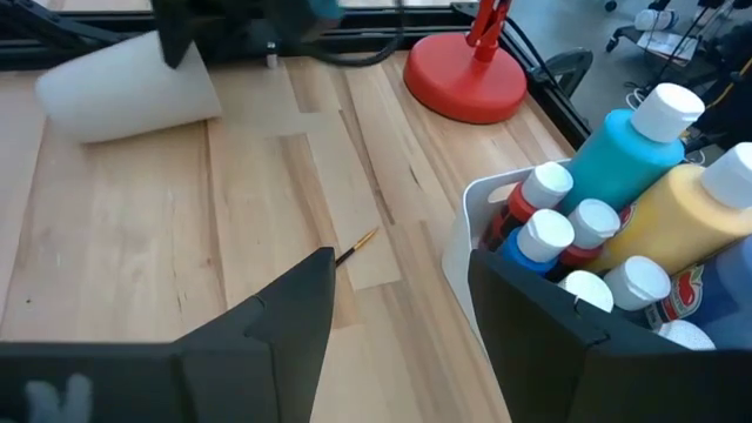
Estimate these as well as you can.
Prompt: Once the picture is given a quarter turn to the left, is the teal bottle @ (630, 152) positioned lower or higher than the white cup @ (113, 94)?
Response: Higher

Prompt: If a sheet slid horizontally across the camera's lens and covered the white cup before the teal bottle @ (630, 152), which side did it come in from, right or left?
Response: Left

